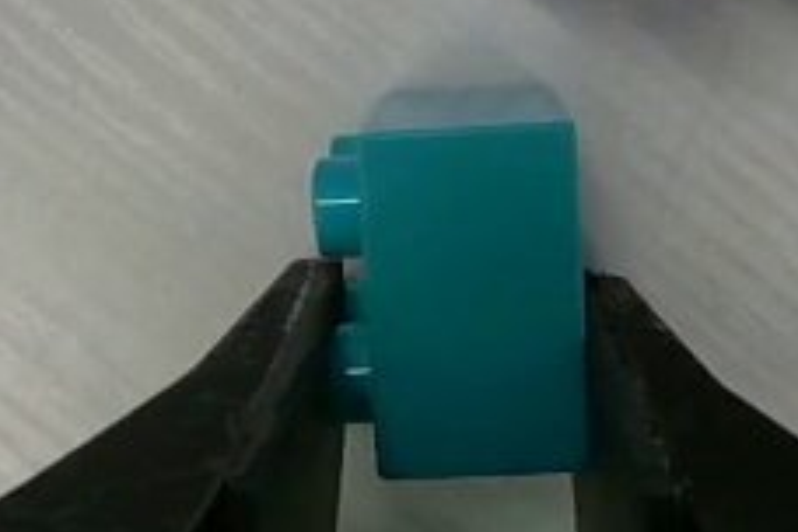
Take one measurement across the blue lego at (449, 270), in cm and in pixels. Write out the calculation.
Actual size ~ 3.7 cm
Endpoints: (440, 94), (460, 475)
Size in the image = sqrt((460 - 440)**2 + (475 - 94)**2) = 382 px
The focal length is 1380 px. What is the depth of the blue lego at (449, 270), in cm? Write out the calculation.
Distance = focal length * actual size / size in the image = 1380 * 3.7 / 382 = 13.4 cm
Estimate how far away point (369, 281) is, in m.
0.129
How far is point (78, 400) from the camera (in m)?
0.153
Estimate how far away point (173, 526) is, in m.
0.079
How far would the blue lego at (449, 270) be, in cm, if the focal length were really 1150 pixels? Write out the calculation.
Distance = focal length * actual size / size in the image = 1150 * 3.7 / 382 = 11.1 cm
